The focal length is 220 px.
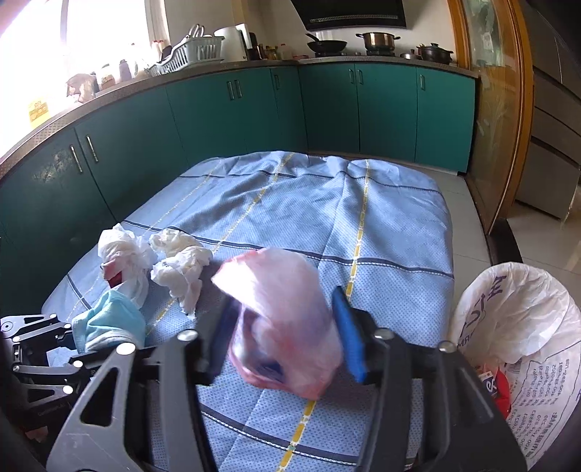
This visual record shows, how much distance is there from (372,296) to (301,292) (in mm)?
91

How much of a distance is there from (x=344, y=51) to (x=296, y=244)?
6.214ft

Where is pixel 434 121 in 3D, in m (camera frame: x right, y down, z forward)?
(0.956, -0.750, 1.076)

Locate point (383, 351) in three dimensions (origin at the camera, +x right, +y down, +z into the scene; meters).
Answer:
(0.034, 0.042, 0.068)

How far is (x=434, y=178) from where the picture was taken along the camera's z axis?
122.2cm

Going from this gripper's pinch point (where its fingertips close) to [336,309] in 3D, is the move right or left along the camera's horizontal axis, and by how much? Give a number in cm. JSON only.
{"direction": "right", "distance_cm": 2.2}

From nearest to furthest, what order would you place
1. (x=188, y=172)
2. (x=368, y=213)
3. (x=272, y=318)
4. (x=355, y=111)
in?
(x=272, y=318)
(x=368, y=213)
(x=188, y=172)
(x=355, y=111)

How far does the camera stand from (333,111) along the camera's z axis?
1380 mm

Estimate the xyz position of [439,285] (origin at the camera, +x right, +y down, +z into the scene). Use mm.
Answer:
(132, 43, 158)

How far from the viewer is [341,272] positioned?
19.3 centimetres

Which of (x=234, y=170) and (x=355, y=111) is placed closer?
(x=234, y=170)

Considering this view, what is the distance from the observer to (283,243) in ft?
0.77

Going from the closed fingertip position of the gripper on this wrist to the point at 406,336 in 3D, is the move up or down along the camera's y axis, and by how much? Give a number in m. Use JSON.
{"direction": "down", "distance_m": 0.037}

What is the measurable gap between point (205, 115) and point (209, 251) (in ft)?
2.64

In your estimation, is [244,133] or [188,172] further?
[244,133]

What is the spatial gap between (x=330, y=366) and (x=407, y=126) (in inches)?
61.58

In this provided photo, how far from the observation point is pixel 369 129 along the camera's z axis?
134.9 cm

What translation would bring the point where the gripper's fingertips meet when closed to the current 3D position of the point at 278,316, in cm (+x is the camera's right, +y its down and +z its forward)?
(-0.5, -0.2, -3.6)

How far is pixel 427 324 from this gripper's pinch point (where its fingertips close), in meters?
0.11

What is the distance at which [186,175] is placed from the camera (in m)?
0.45

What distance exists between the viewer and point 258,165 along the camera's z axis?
1.290 ft

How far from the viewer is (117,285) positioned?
0.18 metres

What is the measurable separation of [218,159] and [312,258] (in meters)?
0.40

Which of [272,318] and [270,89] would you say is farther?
[270,89]

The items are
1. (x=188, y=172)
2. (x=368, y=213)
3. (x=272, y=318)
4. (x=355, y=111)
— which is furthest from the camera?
(x=355, y=111)

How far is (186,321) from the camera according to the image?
17.3cm

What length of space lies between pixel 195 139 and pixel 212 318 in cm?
87.1
